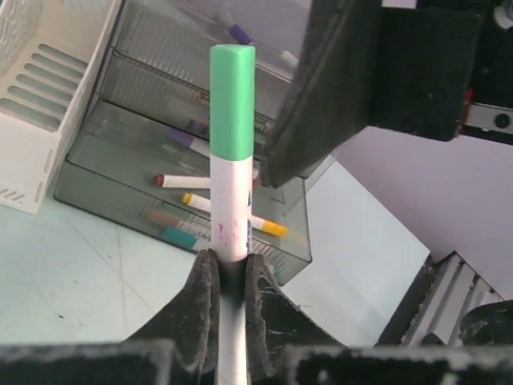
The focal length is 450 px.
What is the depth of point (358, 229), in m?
0.611
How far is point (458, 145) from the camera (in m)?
0.650
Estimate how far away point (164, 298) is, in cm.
38.8
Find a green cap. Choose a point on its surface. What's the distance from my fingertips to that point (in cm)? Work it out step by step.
Where the fingertips would meet: pixel (239, 265), depth ≈ 14.9 cm
Green cap: pixel (230, 56), depth ≈ 11.7 cm
Ahead = object depth - fingertip depth = 11.7 - 14.9 = -3.2 cm
Right of the fingertips ≈ -0.2 cm
Down from the fingertips ≈ -5.8 cm
Total distance = √(ahead² + right² + down²) = √((-3.2)² + (-0.2)² + (-5.8)²) = 6.6 cm
